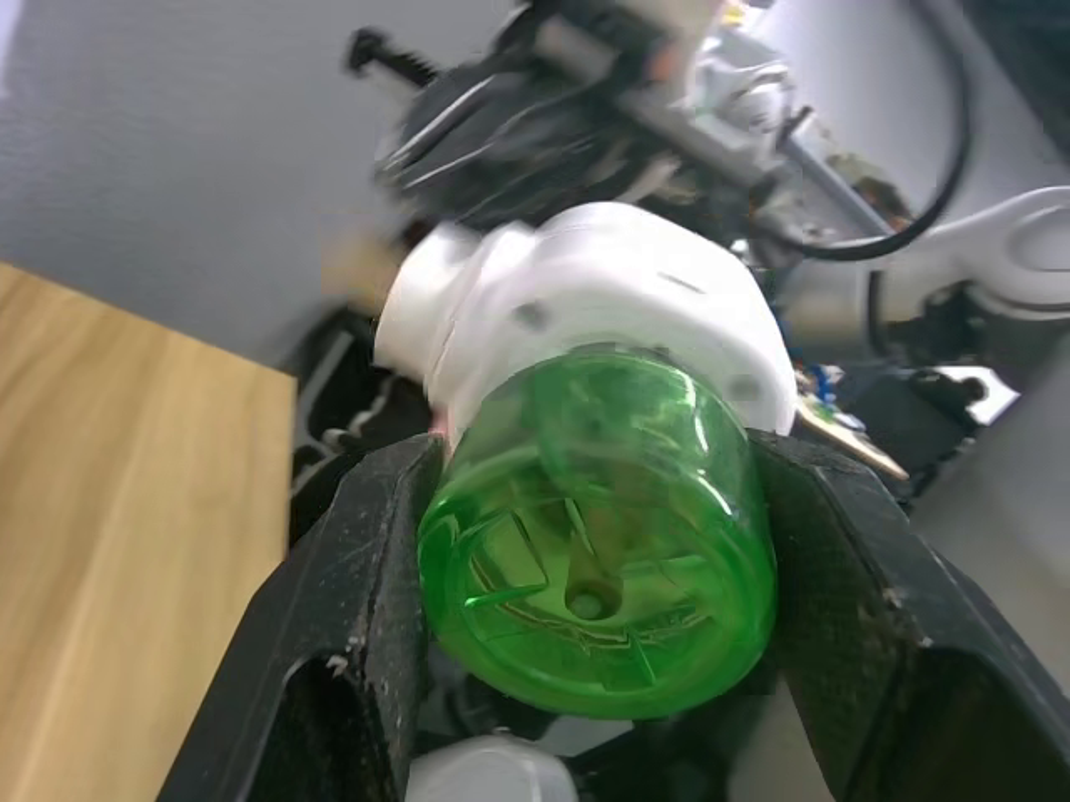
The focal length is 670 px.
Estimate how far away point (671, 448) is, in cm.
7.7
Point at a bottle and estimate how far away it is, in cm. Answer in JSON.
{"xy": [599, 528], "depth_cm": 7.7}
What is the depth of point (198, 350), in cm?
53.1
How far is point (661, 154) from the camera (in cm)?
15.7
